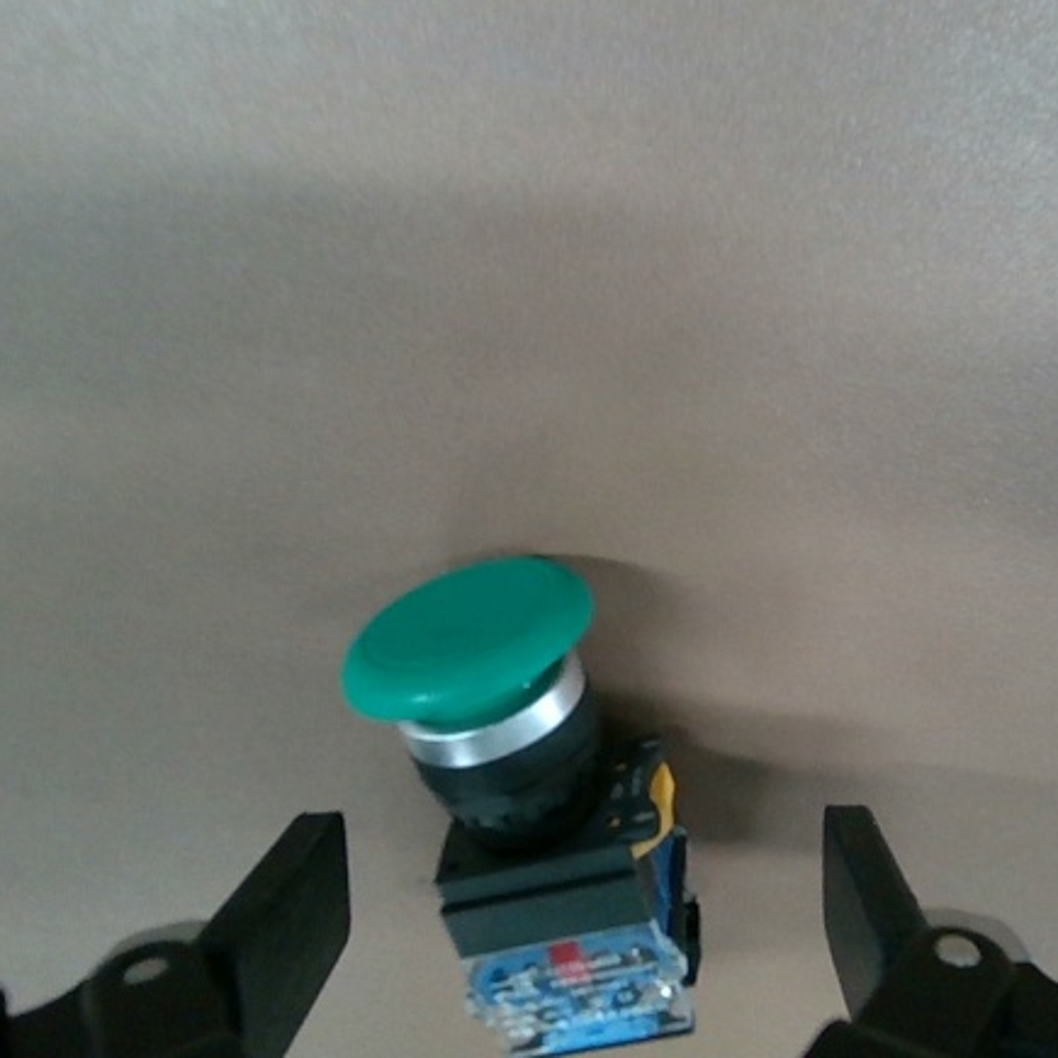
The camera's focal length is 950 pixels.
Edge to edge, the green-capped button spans 4 centimeters.
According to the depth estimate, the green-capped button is 14 centimeters from the camera.
